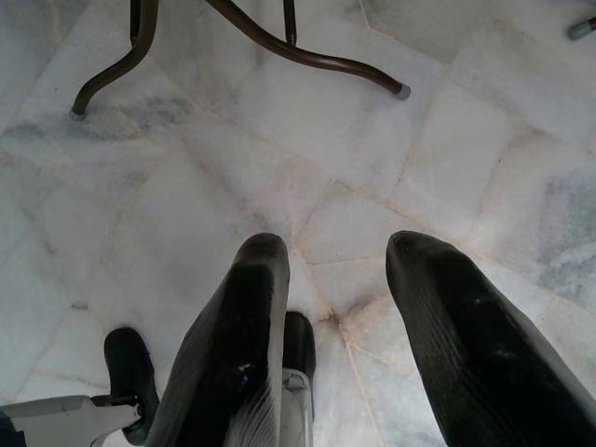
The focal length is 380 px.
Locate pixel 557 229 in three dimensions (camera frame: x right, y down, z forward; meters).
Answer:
(0.453, 0.015, 0.652)

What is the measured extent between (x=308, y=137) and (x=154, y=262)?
1.209 ft

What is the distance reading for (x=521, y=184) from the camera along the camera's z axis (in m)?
0.667

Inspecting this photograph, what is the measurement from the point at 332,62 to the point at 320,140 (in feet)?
0.480

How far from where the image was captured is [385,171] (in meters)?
0.685

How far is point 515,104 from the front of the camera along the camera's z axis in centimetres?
68.9

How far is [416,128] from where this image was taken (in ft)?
2.276

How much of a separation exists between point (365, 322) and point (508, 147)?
410 millimetres

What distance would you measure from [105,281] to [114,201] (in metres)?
0.151

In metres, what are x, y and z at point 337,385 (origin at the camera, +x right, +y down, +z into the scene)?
(0.066, 0.276, 0.630)

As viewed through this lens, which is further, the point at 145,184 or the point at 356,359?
the point at 145,184

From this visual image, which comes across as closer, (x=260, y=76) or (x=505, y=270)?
(x=505, y=270)

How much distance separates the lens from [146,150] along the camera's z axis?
72.6cm

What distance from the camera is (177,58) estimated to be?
2.470 feet

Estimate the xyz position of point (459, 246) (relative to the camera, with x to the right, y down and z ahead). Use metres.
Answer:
(0.283, 0.044, 0.657)

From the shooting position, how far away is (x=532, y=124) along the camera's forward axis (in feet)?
2.239

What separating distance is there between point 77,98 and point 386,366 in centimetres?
73.0

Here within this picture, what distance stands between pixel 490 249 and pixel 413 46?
0.409 meters

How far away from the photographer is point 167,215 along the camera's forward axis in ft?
2.302

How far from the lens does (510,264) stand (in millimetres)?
648
